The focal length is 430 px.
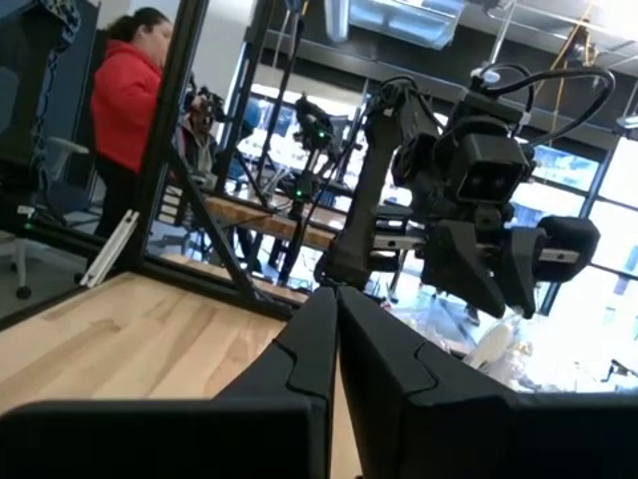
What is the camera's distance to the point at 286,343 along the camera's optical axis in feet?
0.24

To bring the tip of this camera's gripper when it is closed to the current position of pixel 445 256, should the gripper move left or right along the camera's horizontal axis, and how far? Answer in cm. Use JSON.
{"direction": "right", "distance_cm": 8.9}

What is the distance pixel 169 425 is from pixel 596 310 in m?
5.04

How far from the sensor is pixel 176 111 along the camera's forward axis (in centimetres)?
70.3

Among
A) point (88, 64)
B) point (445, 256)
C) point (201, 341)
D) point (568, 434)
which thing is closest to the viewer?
point (568, 434)

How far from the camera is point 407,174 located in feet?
1.52

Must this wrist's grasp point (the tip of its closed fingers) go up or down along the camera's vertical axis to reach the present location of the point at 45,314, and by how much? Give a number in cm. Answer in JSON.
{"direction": "down", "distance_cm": 7.6}

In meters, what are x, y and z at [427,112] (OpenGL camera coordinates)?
(0.133, 0.156, -0.536)

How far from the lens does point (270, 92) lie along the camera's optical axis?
11.884 ft

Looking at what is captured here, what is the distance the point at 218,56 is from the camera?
3521 millimetres

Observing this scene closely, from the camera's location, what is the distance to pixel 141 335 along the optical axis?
54.5 centimetres

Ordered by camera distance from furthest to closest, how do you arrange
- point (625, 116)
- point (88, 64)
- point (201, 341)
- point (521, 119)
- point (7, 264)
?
point (625, 116) → point (88, 64) → point (7, 264) → point (201, 341) → point (521, 119)

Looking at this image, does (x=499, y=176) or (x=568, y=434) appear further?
(x=499, y=176)

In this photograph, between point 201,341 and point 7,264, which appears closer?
point 201,341

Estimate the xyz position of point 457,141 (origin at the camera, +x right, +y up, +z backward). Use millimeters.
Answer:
(123, 87, -387)

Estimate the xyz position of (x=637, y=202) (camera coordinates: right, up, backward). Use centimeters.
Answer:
(294.3, 33.9, -408.5)

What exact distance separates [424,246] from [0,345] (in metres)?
0.44

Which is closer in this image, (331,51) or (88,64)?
(88,64)

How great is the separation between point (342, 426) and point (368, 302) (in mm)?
447

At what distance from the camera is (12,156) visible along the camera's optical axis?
2.349 ft

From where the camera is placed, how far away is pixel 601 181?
13.553ft

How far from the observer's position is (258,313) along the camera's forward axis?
2.424ft

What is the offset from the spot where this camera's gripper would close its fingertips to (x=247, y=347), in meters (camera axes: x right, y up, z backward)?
(-0.107, -0.135, -0.501)

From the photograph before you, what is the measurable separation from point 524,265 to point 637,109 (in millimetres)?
4703

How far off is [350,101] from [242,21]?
1241 mm

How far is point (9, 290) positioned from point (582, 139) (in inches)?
183.81

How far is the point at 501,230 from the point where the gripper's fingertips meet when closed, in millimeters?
276
